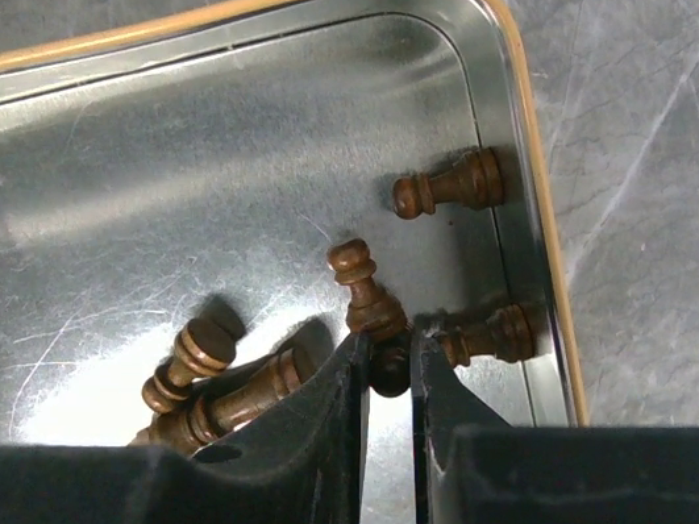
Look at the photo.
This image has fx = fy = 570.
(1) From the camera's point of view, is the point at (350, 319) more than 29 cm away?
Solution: nope
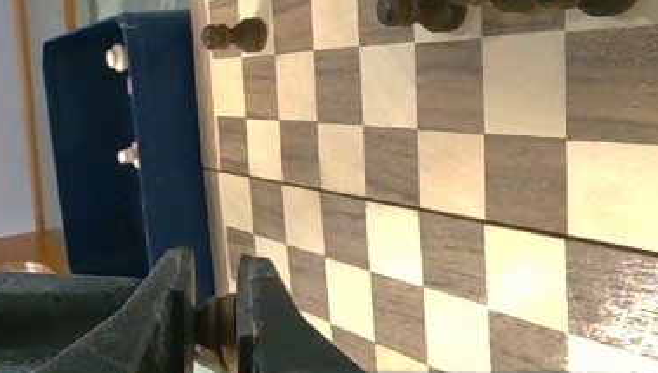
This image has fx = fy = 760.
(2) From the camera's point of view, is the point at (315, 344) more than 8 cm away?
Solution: yep
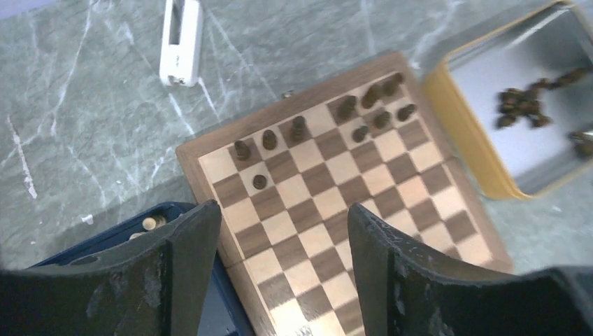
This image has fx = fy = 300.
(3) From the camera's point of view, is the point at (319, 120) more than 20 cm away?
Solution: yep
